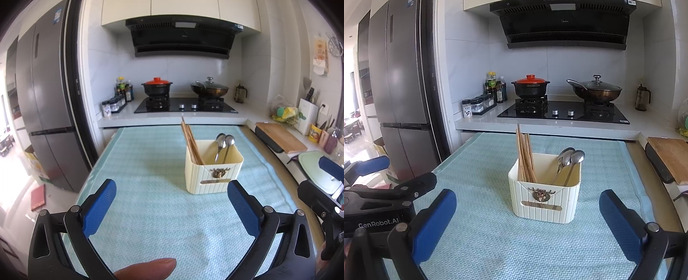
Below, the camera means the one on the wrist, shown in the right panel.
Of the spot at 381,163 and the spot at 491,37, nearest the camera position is the spot at 381,163.
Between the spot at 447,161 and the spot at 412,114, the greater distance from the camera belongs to the spot at 412,114.
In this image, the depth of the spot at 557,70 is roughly 124 centimetres.
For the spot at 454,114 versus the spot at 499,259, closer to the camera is the spot at 499,259.
